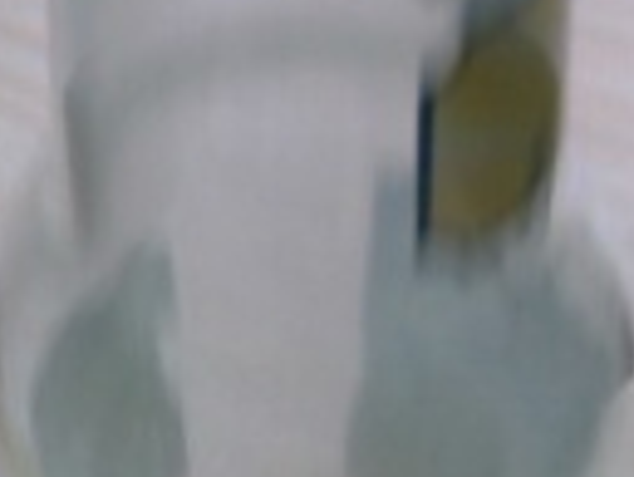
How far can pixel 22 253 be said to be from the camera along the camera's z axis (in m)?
0.25

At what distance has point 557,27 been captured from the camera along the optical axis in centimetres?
29.6

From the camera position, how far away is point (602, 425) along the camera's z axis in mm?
229

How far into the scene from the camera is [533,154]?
26.8cm

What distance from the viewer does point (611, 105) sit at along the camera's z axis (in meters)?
0.28

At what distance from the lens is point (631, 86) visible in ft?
0.94

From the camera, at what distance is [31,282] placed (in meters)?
0.24
